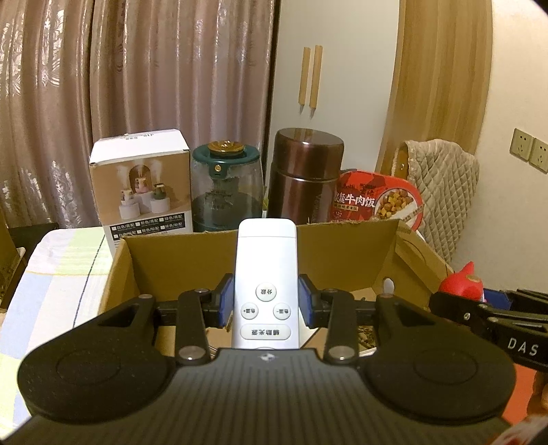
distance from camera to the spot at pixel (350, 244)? Somewhere near 30.1 centimeters.
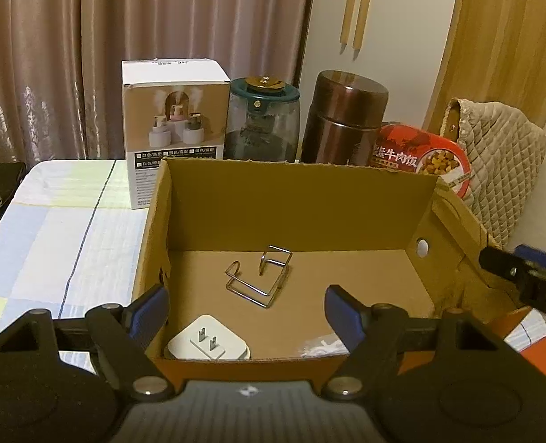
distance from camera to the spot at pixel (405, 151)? Somewhere near 52.9 centimeters.
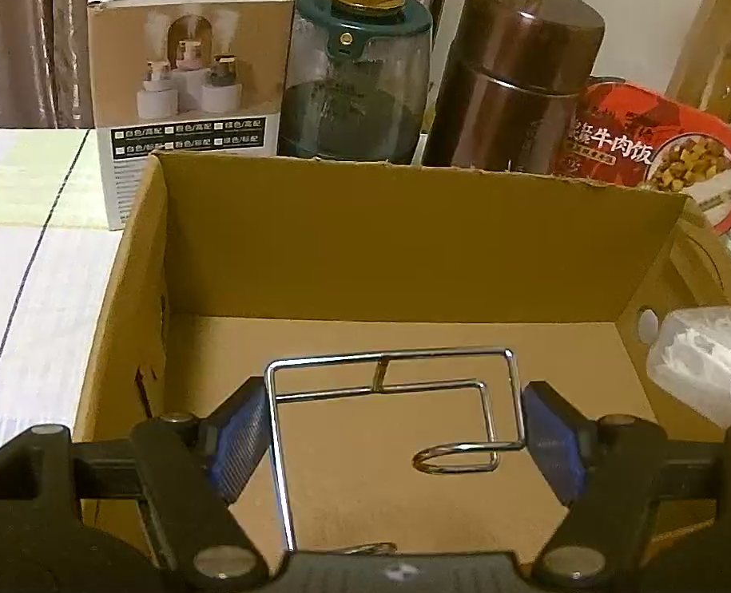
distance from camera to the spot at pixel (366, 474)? Somewhere near 33.2 centimeters.
